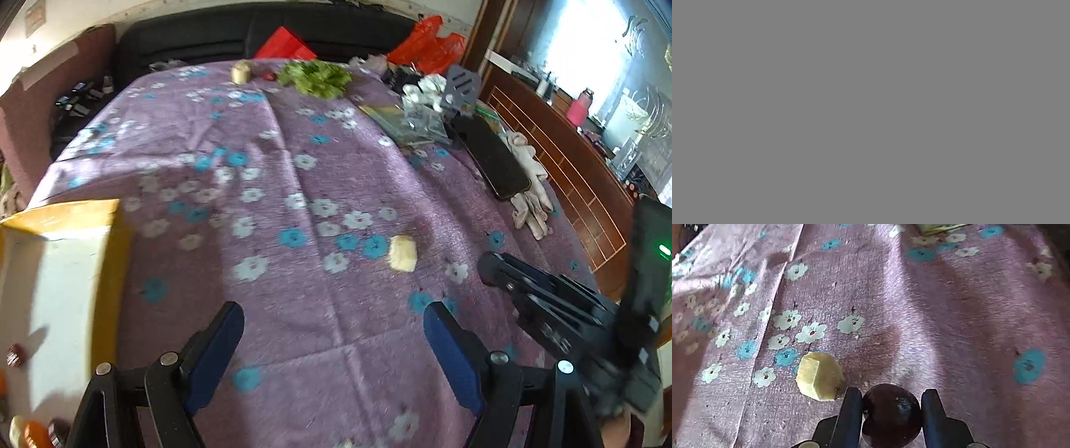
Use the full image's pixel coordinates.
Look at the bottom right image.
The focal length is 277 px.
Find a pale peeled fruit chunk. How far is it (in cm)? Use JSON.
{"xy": [821, 376], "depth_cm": 16.3}
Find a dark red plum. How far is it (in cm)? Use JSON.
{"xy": [893, 422], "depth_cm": 10.8}
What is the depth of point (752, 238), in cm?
38.8
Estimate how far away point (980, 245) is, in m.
0.237
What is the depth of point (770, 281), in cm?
27.9
